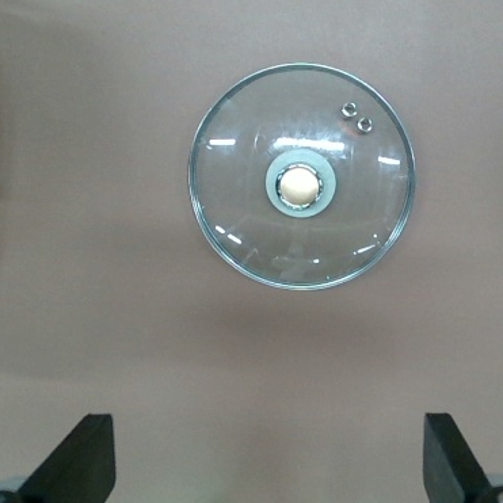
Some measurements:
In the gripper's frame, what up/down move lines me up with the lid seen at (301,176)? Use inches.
3.1 up
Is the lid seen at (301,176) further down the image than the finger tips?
no
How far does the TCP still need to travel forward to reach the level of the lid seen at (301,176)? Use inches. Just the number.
14.2
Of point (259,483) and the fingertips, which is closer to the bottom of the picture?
point (259,483)
